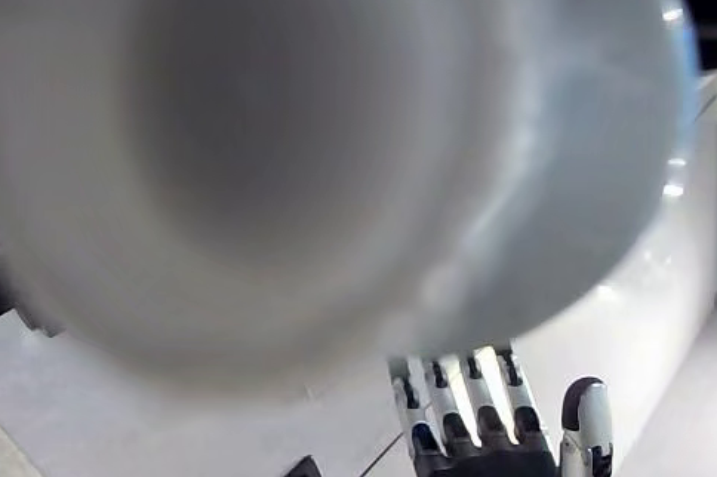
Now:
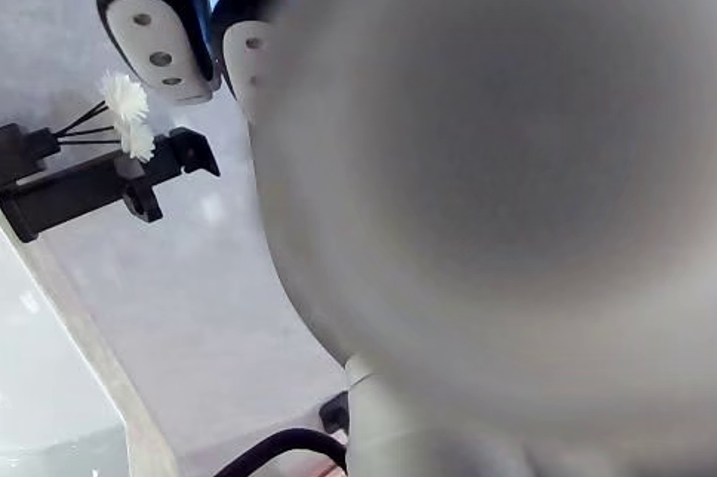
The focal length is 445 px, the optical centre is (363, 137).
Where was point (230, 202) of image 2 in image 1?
hidden
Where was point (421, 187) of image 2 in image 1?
out of view
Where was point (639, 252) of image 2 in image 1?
out of view
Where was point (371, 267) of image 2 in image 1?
out of view
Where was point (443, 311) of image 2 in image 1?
out of view
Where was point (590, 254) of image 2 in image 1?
out of view
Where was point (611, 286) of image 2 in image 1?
out of view
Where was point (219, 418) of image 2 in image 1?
out of view
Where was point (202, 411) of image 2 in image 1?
out of view
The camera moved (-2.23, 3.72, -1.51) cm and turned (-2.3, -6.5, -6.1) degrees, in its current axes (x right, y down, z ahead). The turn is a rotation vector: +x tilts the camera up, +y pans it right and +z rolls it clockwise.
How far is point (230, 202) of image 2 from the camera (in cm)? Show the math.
In image 1: hidden, so can't triangulate
Depth: about 54.8 cm
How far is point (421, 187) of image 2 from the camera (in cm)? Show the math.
In image 1: out of view, so can't triangulate
Depth: about 7.5 cm
